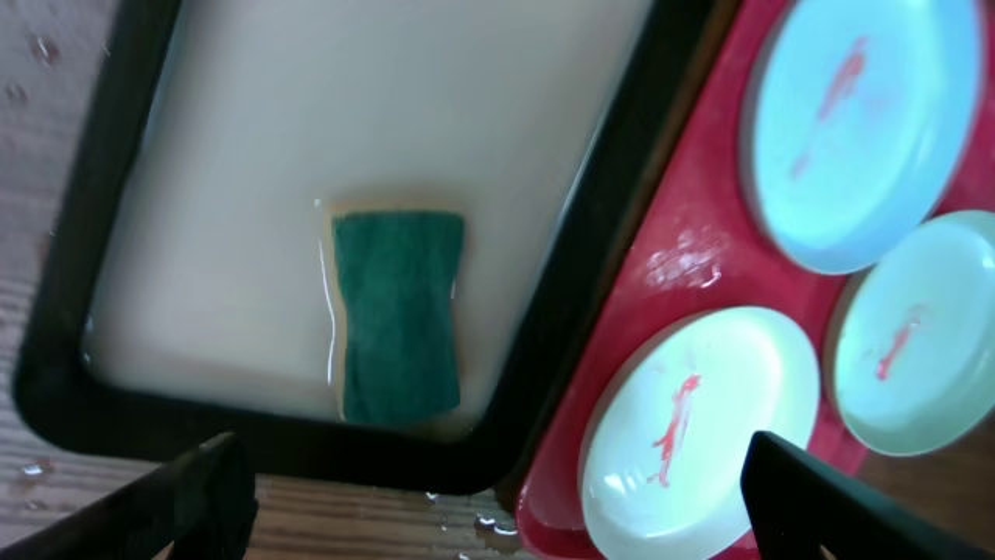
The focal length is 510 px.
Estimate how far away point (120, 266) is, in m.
0.186
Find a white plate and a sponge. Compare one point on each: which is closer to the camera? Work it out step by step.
White plate: pixel (701, 436), depth ≈ 33.2 cm
Sponge: pixel (398, 316), depth ≈ 22.1 cm
Depths: 22.1 < 33.2
Answer: sponge
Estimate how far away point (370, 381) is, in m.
0.227
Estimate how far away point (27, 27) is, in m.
0.162
